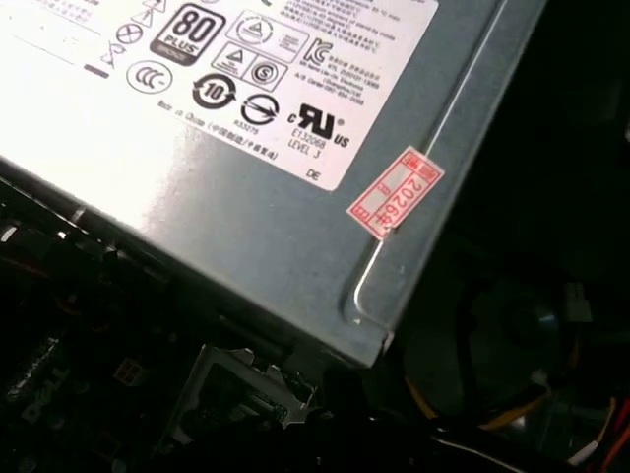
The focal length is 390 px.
measured depth of point (94, 438) - 172 millimeters
camera-to-point (551, 52) distance - 99 millimeters
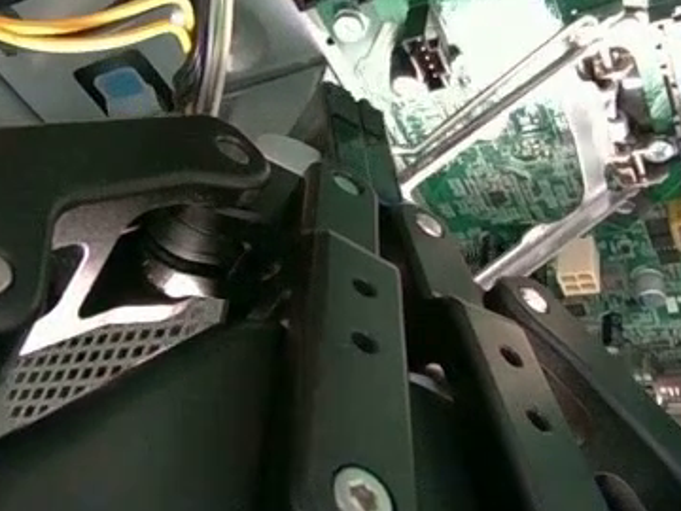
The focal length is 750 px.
measured depth of point (82, 101) - 218 millimeters
camera-to-point (447, 159) distance - 192 millimeters
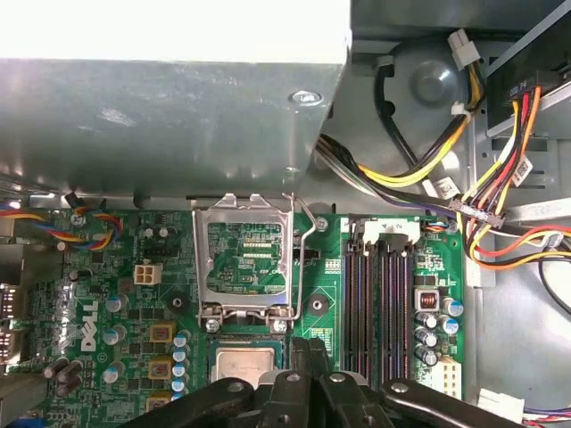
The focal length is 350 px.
measured depth of point (53, 180) - 156 millimeters
camera-to-point (275, 173) distance - 133 millimeters
